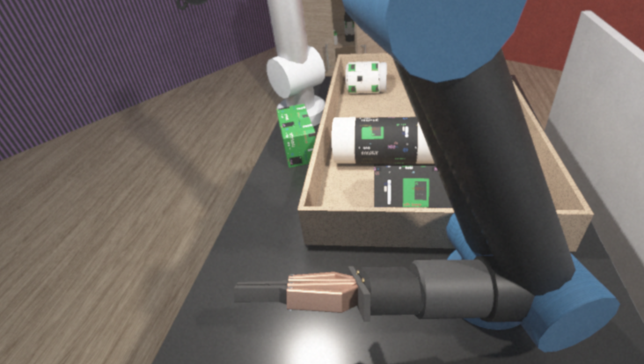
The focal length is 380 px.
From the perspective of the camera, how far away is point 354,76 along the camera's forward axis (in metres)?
0.92

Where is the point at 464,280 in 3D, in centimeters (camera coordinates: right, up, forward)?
(13.8, -9.5, 36.1)

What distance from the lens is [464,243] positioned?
43.6cm

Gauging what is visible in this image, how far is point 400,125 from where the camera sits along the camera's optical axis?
67.6 centimetres

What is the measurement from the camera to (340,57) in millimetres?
999

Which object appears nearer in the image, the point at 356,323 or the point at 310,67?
the point at 356,323

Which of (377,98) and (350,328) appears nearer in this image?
(350,328)

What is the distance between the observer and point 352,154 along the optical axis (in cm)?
69.6

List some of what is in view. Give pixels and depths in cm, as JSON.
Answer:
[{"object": "jar", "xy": [366, 77], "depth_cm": 91.9}, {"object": "box", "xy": [296, 134], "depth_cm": 71.9}]

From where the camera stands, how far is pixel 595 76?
803 millimetres

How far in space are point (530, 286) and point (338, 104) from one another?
680 millimetres

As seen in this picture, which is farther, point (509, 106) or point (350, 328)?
point (350, 328)

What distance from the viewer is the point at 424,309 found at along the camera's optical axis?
358 millimetres

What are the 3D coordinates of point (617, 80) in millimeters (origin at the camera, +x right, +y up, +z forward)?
(585, 201, 719)

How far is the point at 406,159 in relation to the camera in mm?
690

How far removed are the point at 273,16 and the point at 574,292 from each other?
677 mm

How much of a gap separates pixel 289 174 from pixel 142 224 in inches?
63.76

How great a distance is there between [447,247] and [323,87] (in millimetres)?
620
